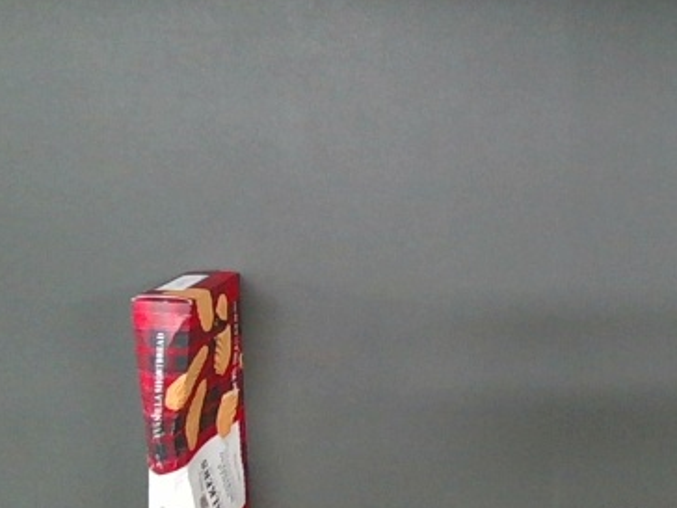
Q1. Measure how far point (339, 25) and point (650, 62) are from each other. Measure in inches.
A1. 8.9 in.

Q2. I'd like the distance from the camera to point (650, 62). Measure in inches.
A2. 19.7 in.

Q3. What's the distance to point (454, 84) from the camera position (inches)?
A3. 20.5 in.

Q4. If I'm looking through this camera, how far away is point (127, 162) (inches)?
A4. 22.0 in.

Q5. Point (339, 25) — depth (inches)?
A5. 20.8 in.

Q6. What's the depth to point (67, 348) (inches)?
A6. 22.8 in.

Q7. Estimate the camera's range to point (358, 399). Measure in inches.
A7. 22.0 in.

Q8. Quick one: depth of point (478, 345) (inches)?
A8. 21.3 in.

